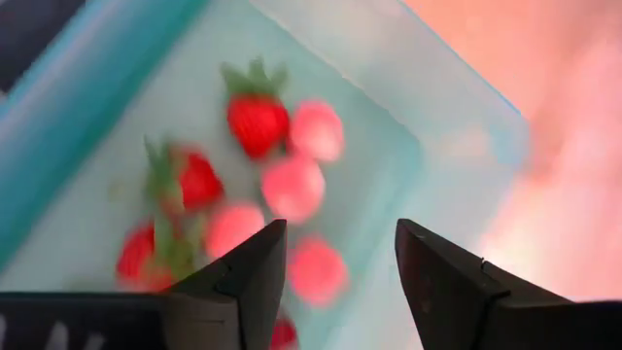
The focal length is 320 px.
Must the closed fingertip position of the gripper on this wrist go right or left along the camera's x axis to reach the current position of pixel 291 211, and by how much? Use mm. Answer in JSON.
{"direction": "left", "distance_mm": 22}

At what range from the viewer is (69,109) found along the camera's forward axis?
4.79 inches

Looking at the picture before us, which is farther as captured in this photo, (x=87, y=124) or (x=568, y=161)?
(x=568, y=161)

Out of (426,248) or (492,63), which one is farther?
(492,63)

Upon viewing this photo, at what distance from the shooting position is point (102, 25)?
0.113 metres

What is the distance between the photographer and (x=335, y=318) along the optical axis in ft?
0.628

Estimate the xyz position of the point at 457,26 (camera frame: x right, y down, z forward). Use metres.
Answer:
(0.108, -0.114, 0.234)

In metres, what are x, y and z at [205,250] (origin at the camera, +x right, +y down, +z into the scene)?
(-0.050, 0.034, 0.147)

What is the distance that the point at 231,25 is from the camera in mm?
172

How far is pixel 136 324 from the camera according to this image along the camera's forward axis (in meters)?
0.036

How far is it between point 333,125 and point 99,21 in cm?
10.7

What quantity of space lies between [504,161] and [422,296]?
208 millimetres

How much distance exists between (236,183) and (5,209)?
9.3 cm

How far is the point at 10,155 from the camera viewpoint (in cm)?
10.6

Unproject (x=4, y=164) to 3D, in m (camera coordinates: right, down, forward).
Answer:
(-0.105, -0.005, 0.105)

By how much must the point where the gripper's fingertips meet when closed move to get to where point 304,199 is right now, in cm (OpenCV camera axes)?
(-1.5, -0.8, 5.5)

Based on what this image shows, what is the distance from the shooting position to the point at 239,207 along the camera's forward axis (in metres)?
0.149

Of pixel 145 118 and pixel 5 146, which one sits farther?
pixel 145 118

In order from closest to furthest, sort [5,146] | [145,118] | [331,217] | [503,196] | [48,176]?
[5,146] < [48,176] < [145,118] < [331,217] < [503,196]

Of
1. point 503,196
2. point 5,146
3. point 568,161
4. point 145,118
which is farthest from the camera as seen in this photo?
point 568,161

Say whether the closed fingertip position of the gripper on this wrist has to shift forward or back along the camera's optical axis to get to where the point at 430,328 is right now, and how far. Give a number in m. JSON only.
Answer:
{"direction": "back", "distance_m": 0.029}

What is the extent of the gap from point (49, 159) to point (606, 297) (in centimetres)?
42.2

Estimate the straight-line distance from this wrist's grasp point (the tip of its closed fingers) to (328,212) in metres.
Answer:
0.083

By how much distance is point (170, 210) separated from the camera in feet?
0.460

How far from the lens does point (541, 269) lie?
0.840 ft

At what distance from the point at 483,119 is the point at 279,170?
173mm

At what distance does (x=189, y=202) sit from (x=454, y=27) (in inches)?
8.75
